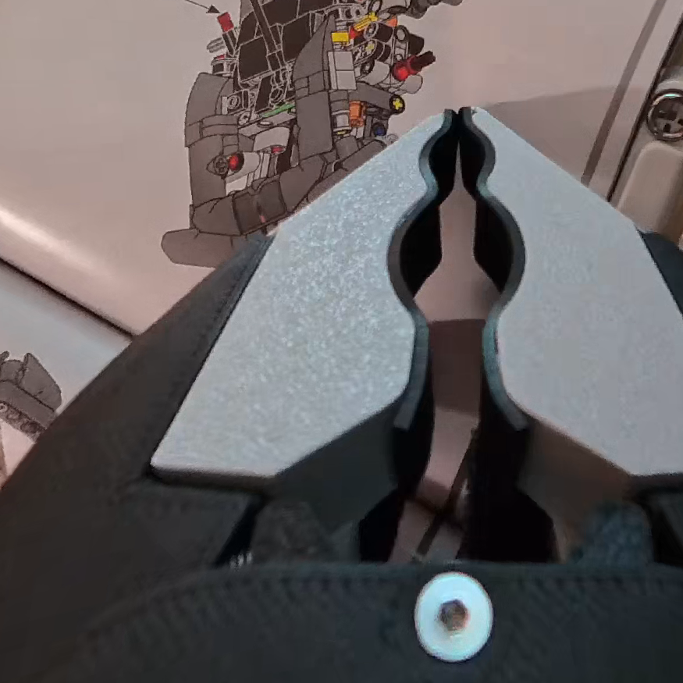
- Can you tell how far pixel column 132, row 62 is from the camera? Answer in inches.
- 6.6 inches
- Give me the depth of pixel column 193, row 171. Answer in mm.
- 161 millimetres
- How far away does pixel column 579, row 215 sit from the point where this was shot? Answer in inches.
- 3.6 inches
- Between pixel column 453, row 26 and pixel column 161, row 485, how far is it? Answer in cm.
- 11.8 centimetres
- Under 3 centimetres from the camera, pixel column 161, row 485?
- No
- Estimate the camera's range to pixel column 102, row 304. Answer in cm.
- 17.7 centimetres
